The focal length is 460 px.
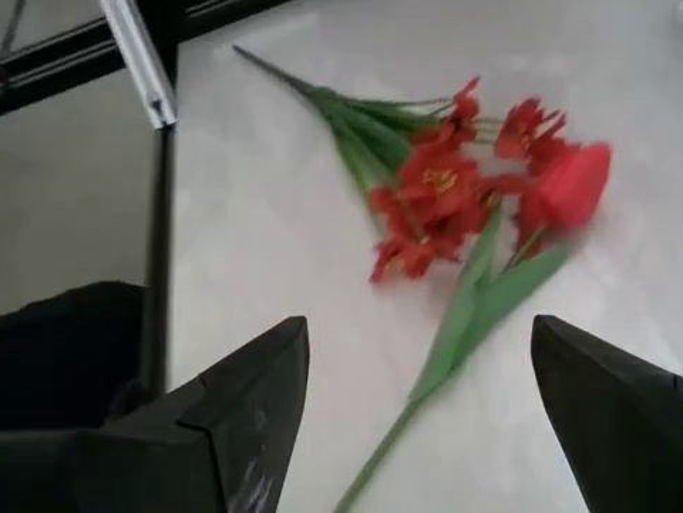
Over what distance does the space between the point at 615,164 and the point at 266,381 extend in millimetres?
251

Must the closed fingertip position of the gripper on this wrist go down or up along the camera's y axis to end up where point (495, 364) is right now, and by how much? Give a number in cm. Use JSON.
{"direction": "down", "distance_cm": 3.2}

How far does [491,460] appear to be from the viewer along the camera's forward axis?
0.636 feet

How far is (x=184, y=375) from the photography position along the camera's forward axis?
0.27 m

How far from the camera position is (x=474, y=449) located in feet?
0.65

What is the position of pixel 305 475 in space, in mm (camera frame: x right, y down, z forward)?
(-17, 102, 216)

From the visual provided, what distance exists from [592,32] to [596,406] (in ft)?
1.05

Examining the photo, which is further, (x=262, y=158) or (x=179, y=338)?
(x=262, y=158)

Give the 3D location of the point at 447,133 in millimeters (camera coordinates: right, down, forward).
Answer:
(59, -68, 250)

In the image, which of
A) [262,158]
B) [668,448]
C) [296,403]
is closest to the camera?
[668,448]

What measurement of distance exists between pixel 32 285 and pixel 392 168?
1.68 meters

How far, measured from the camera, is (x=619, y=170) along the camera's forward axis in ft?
0.81

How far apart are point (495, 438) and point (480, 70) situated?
9.70 inches

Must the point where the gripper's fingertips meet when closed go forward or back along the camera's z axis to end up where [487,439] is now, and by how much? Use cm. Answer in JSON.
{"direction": "forward", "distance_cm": 9.1}

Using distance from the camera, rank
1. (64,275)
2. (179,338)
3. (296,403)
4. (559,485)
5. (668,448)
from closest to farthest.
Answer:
(668,448) → (296,403) → (559,485) → (179,338) → (64,275)

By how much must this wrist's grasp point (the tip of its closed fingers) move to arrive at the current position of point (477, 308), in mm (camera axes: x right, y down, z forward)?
(44, 5, 103)

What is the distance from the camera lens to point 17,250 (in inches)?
67.12

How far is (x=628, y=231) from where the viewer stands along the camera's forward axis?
226 mm

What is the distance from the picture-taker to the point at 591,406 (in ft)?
0.25

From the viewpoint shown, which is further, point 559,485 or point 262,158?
point 262,158

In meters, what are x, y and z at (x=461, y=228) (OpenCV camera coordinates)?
(0.059, -0.014, 0.221)

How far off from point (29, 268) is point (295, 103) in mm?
1638

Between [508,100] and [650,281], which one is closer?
[650,281]

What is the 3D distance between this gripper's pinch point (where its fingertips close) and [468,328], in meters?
0.11

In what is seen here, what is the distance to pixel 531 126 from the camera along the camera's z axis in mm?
229

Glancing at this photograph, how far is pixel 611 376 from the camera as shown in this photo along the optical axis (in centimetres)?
7.1

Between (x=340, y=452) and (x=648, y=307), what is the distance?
6.33 inches
